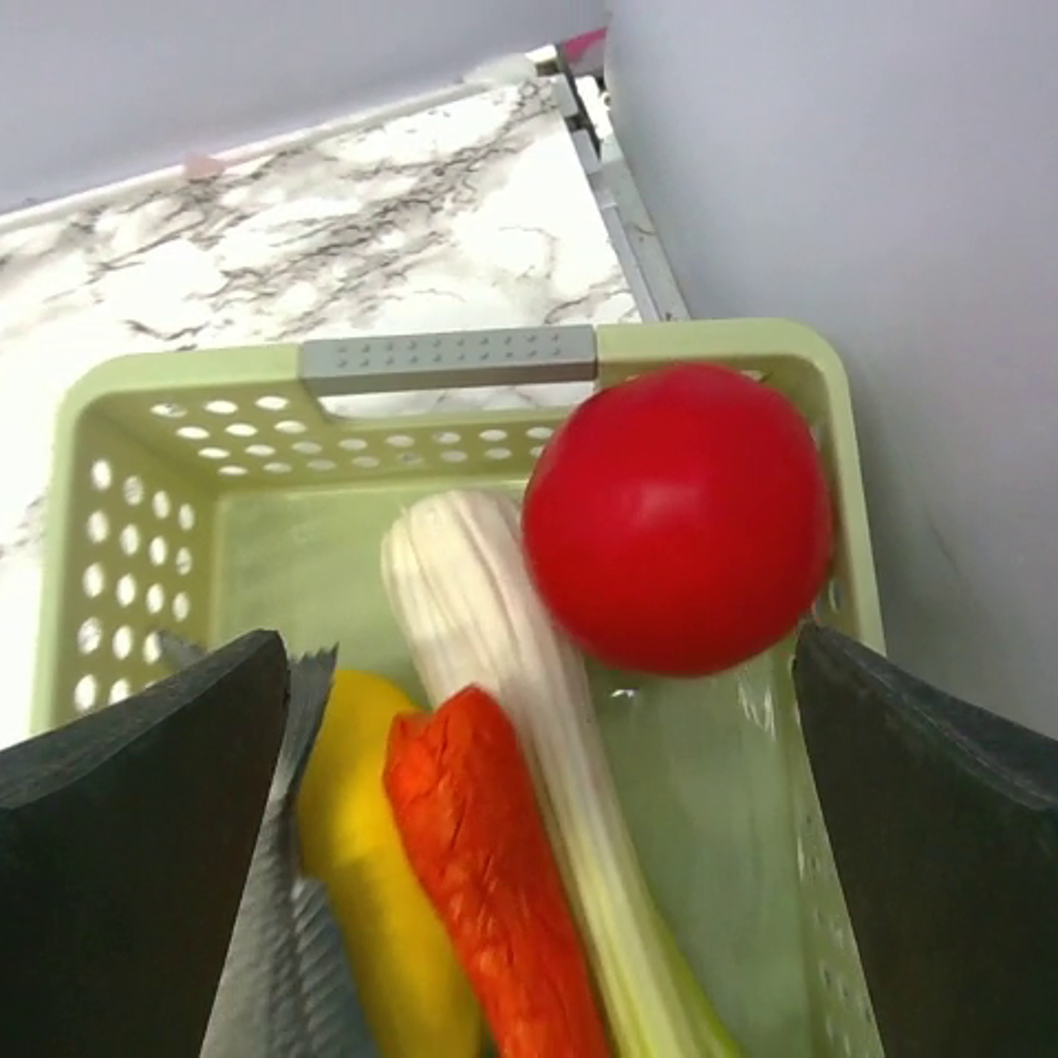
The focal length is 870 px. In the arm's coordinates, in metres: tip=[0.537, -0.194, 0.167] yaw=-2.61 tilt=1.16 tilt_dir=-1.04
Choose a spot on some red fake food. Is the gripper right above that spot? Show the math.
Red fake food: pixel (459, 783)
Spot straight below the gripper: (557, 697)
Error right in the picture ≈ -0.021 m
Error up in the picture ≈ -0.022 m
Picture right, in the arm's axes = (cos(yaw), sin(yaw)) = (cos(-2.61), sin(-2.61)) = (-0.862, -0.507)
Picture up, in the arm's axes = (-sin(yaw), cos(yaw)) = (0.507, -0.862)
Move = error right × picture right + error up × picture up = -0.021 × (-0.862, -0.507) + (-0.022) × (0.507, -0.862) = (0.007, 0.030) m
Goal = tip + move = (0.537, -0.194) + (0.007, 0.030) = (0.544, -0.164) m
Distance to move = √(0.007² + 0.030²) = 0.031 m
Lined up (within 0.02 m)? 0.031 ≥ 0.02, so no
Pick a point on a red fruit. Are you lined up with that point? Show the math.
Red fruit: pixel (679, 519)
Spot straight below the gripper: (557, 697)
Error right in the picture ≈ 0.029 m
Error up in the picture ≈ 0.034 m
Picture right, in the arm's axes = (cos(yaw), sin(yaw)) = (cos(-2.61), sin(-2.61)) = (-0.862, -0.507)
Picture up, in the arm's axes = (-sin(yaw), cos(yaw)) = (0.507, -0.862)
Move = error right × picture right + error up × picture up = 0.029 × (-0.862, -0.507) + 0.034 × (0.507, -0.862) = (-0.008, -0.044) m
Goal = tip + move = (0.537, -0.194) + (-0.008, -0.044) = (0.529, -0.238) m
Distance to move = √((-0.008)² + (-0.044)²) = 0.045 m
Lined up (within 0.02 m)? 0.045 ≥ 0.02, so no
